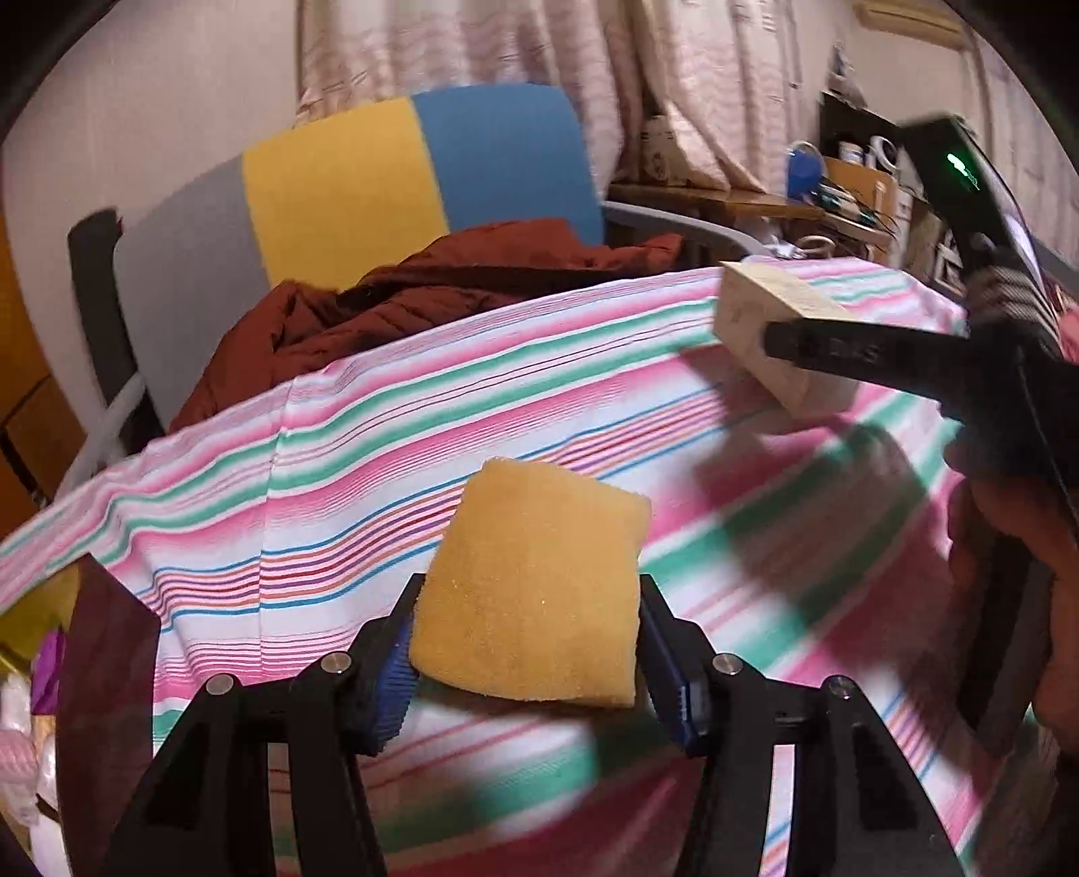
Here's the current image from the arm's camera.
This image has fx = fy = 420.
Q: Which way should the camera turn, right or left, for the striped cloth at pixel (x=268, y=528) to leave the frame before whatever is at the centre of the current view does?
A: Right
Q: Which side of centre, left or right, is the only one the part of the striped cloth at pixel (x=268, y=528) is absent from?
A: Right
